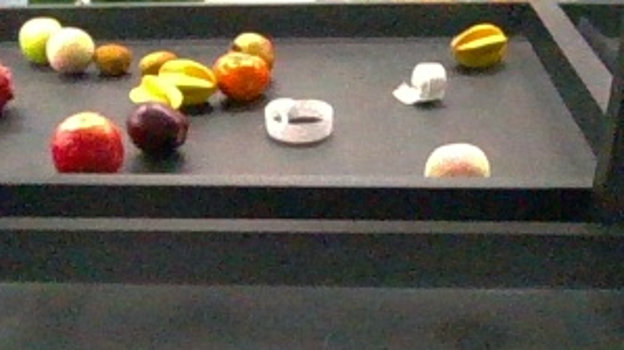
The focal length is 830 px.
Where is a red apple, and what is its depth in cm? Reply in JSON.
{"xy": [86, 144], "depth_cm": 108.4}
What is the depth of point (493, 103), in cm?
131.3
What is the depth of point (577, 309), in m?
0.84
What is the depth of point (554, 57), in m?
1.38
